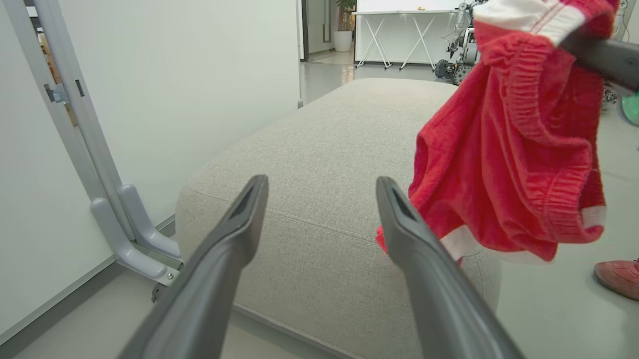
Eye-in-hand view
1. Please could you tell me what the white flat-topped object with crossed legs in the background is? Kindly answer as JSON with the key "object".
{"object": "table"}
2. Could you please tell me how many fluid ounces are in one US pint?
16 fluid ounces
3. Depth reading at the spot at (189, 57)? Answer in centimeters. Roughly is fine. Use a full sentence.
The camera is separated from the spot at (189, 57) by 75 centimetres.
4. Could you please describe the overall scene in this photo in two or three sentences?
Two dark gripper fingers reach in from the bottom of the view, facing a large, light grey-beige upholstered piece in an indoor room. A red garment with white trim hangs on the right. White panels stand on the left, and a white table and a potted plant can be seen in the background.
5. closer one? the seat seen at (335, 145) / the held garment seen at (513, 145)
Use a full sentence.
Comparing how far the seat seen at (335, 145) and the held garment seen at (513, 145) are from the camera, the nearer is the held garment.
